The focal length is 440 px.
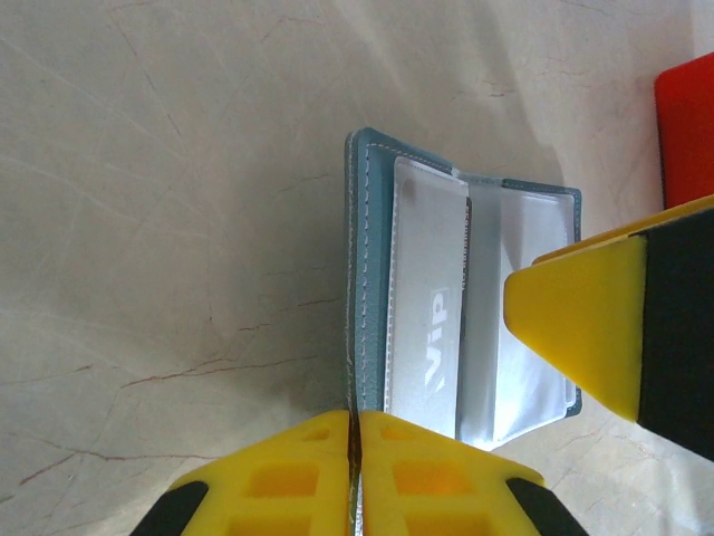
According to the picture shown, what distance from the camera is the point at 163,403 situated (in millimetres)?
99

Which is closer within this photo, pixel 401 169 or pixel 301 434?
pixel 301 434

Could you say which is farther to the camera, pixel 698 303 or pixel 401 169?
pixel 401 169

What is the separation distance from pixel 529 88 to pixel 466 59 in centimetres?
4.0

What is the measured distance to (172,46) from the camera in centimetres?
9.7

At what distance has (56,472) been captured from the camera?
3.45 inches

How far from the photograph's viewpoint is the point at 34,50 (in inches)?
3.25

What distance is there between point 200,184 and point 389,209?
0.045 m

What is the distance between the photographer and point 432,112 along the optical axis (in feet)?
0.483

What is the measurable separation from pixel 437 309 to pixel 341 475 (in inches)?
2.87

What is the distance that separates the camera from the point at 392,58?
136 mm

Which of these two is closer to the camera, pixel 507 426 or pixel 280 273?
pixel 280 273

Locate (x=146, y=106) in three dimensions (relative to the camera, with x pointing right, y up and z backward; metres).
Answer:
(-0.044, 0.035, -0.095)

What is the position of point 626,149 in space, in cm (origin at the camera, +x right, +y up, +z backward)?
(15.2, 6.6, -23.9)

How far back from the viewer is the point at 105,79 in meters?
0.090

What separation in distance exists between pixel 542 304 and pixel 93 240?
0.097 m

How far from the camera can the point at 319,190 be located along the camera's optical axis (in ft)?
0.401

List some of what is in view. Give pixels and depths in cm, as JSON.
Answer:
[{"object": "card holder", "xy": [368, 279], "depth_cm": 10.4}, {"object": "small tray", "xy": [686, 128], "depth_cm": 24.8}, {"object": "table", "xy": [167, 223], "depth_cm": 9.8}]
